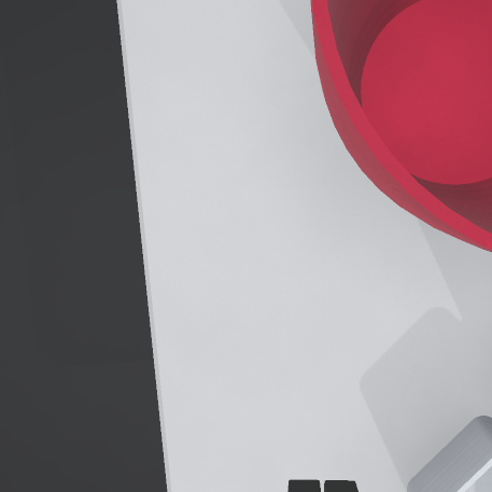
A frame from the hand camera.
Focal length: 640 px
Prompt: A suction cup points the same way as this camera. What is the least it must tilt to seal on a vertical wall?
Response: 82°

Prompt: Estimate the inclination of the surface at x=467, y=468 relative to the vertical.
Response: 0°

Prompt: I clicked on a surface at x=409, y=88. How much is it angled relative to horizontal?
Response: 0°

